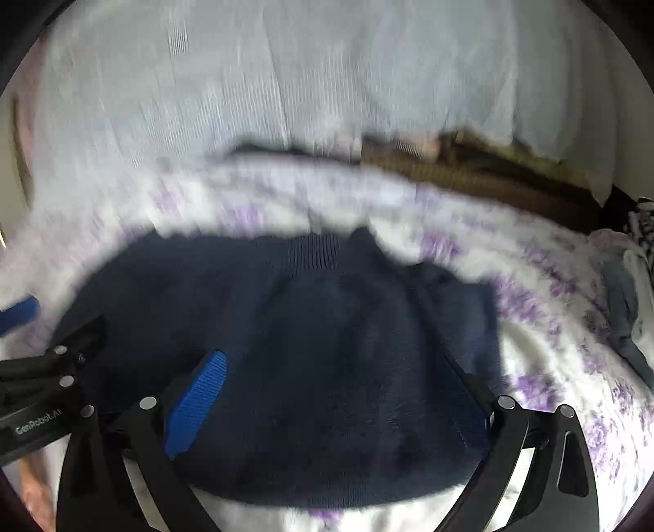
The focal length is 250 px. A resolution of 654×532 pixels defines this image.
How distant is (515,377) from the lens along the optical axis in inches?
5.46

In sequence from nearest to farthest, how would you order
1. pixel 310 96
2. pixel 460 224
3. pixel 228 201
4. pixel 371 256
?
pixel 371 256 < pixel 460 224 < pixel 228 201 < pixel 310 96

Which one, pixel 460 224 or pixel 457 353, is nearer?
pixel 457 353

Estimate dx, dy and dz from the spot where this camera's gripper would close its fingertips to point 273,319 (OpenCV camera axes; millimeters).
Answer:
(-38, -9, 31)

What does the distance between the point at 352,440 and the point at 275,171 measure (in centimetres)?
35.7

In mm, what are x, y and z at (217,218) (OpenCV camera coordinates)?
(-137, -71, 278)

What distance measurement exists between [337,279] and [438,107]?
15.81 inches

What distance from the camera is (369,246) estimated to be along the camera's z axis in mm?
218

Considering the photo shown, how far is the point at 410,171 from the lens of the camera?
437 mm

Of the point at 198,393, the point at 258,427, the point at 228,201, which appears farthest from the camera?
the point at 228,201

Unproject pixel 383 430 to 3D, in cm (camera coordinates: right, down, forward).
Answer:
(2.8, 8.0, 11.2)

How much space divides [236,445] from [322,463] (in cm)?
4.5

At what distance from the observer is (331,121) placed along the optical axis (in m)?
0.42

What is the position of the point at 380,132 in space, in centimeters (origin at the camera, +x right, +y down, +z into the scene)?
(9.6, -27.6, 41.5)

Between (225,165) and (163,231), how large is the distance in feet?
0.60

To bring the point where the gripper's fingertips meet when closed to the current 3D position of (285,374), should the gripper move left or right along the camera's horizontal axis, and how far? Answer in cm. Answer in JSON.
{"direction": "left", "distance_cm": 2.6}

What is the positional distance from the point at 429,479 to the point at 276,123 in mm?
571

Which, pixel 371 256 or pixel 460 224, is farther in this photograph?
pixel 460 224

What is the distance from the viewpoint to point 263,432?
0.11 m

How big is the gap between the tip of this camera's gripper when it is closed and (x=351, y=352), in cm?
2.3

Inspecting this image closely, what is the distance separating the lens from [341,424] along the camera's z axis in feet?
0.37

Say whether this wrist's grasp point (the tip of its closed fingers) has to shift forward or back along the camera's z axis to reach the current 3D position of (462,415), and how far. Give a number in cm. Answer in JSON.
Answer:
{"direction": "back", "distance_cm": 5.4}

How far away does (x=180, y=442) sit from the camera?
59 mm

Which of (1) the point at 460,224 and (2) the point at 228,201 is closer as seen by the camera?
(1) the point at 460,224

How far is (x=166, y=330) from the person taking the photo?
0.15m

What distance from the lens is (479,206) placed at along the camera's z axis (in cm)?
28.0

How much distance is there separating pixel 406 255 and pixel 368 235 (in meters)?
0.04
